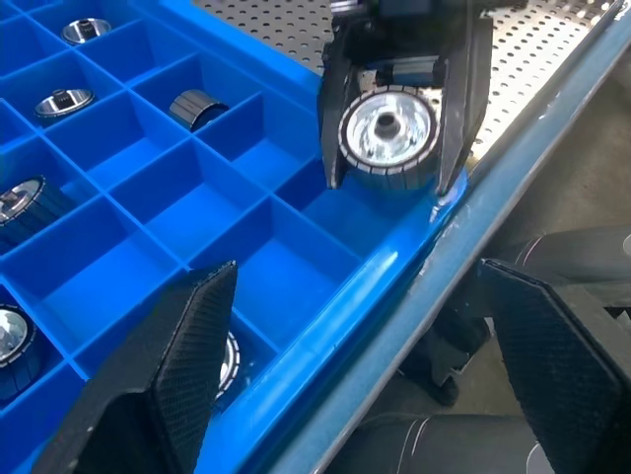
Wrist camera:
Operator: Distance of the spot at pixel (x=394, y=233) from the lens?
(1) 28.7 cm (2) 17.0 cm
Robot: (2)
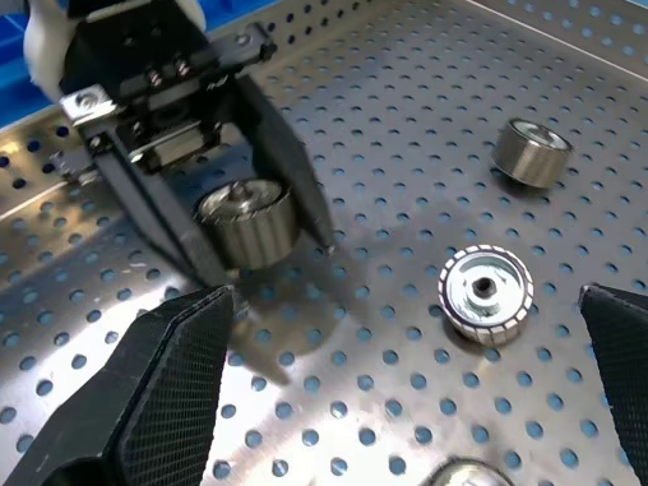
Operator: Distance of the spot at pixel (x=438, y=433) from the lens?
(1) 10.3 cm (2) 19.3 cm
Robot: (2)
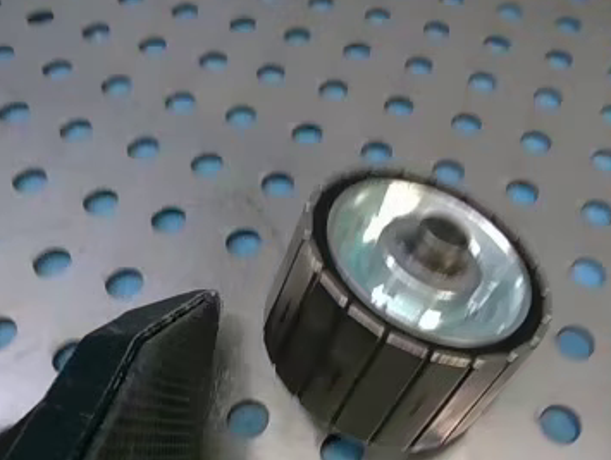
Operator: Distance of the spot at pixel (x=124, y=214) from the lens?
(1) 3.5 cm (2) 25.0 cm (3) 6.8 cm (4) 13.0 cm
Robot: (4)
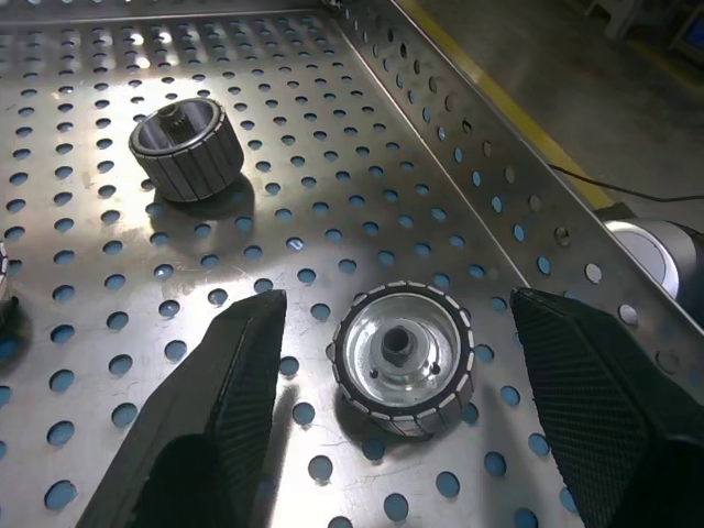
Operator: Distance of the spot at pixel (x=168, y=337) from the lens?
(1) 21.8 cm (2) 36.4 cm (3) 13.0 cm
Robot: (3)
